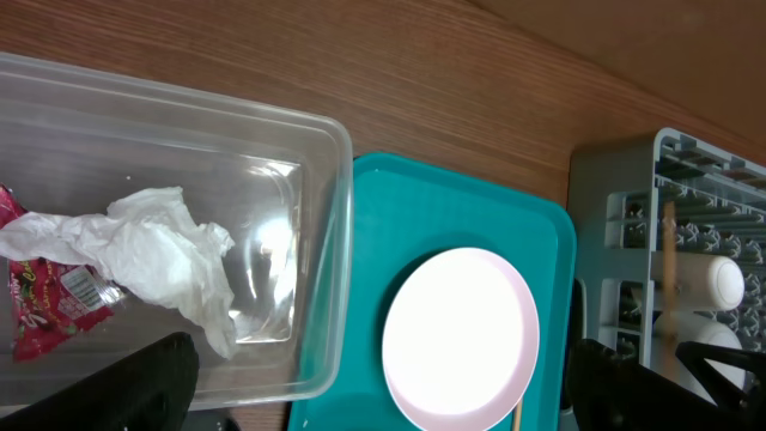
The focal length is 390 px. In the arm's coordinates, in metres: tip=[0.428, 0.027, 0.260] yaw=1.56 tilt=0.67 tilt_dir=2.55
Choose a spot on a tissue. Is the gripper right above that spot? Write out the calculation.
Tissue: pixel (145, 244)
Where the gripper would land: (262, 280)
Gap right in the picture ≈ -0.082 m
Gap up in the picture ≈ 0.029 m
Picture right, in the arm's axes = (cos(yaw), sin(yaw)) = (cos(1.56), sin(1.56)) = (0.011, 1.000)
Picture up, in the arm's axes = (-sin(yaw), cos(yaw)) = (-1.000, 0.011)
Move = gap right × picture right + gap up × picture up = -0.082 × (0.011, 1.000) + 0.029 × (-1.000, 0.011) = (-0.030, -0.082) m
New position = tip + move = (0.428, 0.027) + (-0.030, -0.082) = (0.398, -0.055) m
Length of the move = √((-0.030)² + (-0.082)²) = 0.087 m
Lined up (within 0.02 m)? 0.087 ≥ 0.02, so no
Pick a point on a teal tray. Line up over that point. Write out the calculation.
Teal tray: pixel (429, 210)
Where the gripper would land: (262, 280)
Gap right in the picture ≈ 0.164 m
Gap up in the picture ≈ 0.070 m
Picture right, in the arm's axes = (cos(yaw), sin(yaw)) = (cos(1.56), sin(1.56)) = (0.011, 1.000)
Picture up, in the arm's axes = (-sin(yaw), cos(yaw)) = (-1.000, 0.011)
Move = gap right × picture right + gap up × picture up = 0.164 × (0.011, 1.000) + 0.070 × (-1.000, 0.011) = (-0.068, 0.165) m
New position = tip + move = (0.428, 0.027) + (-0.068, 0.165) = (0.360, 0.192) m
Length of the move = √((-0.068)² + 0.165²) = 0.178 m
Lined up before moving (within 0.02 m)? 0.178 ≥ 0.02, so no
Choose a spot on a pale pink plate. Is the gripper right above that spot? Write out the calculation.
Pale pink plate: pixel (461, 333)
Where the gripper would land: (262, 280)
Gap right in the picture ≈ 0.203 m
Gap up in the picture ≈ -0.059 m
Picture right, in the arm's axes = (cos(yaw), sin(yaw)) = (cos(1.56), sin(1.56)) = (0.011, 1.000)
Picture up, in the arm's axes = (-sin(yaw), cos(yaw)) = (-1.000, 0.011)
Move = gap right × picture right + gap up × picture up = 0.203 × (0.011, 1.000) + (-0.059) × (-1.000, 0.011) = (0.061, 0.202) m
New position = tip + move = (0.428, 0.027) + (0.061, 0.202) = (0.489, 0.229) m
Length of the move = √(0.061² + 0.202²) = 0.211 m
Lined up (within 0.02 m)? 0.211 ≥ 0.02, so no
